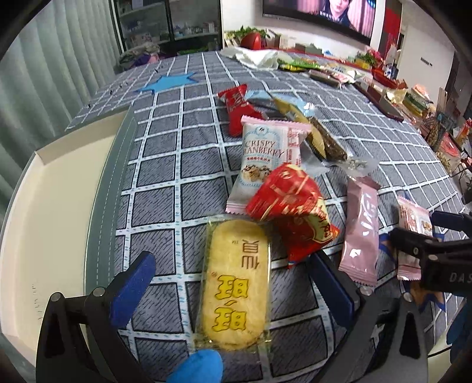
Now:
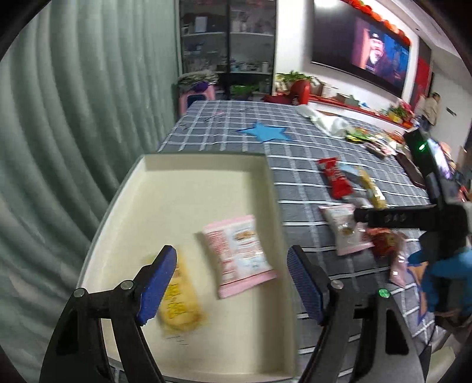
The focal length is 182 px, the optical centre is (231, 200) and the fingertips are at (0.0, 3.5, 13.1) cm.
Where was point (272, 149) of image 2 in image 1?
[160, 98]
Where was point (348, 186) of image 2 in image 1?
[253, 113]
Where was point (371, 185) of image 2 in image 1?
[291, 108]
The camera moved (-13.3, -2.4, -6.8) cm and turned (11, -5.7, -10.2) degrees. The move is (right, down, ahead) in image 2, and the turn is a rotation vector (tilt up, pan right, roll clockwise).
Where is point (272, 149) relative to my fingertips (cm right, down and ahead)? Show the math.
In image 1: (160, 98)
Lens distortion: too large to triangulate
Depth by eye ≈ 33.2 cm
Right of the camera ≈ 7.8 cm
Down from the camera ≈ -9.9 cm
From the fingertips = (right, down, depth) − fingertips = (7.8, -9.9, 33.2) − (0.0, 3.5, 13.1) = (7.8, -13.4, 20.1) cm
Would the fingertips close on that exact spot? no
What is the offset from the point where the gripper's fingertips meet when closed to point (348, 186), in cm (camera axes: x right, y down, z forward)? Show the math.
In image 1: (253, 113)
Lens distortion: too large to triangulate
Depth by eye ≈ 24.2 cm
Right of the camera ≈ 18.3 cm
Down from the camera ≈ -2.3 cm
From the fingertips = (right, down, depth) − fingertips = (18.3, -2.3, 24.2) − (0.0, 3.5, 13.1) = (18.3, -5.8, 11.1) cm
Would the fingertips close on that exact spot? no
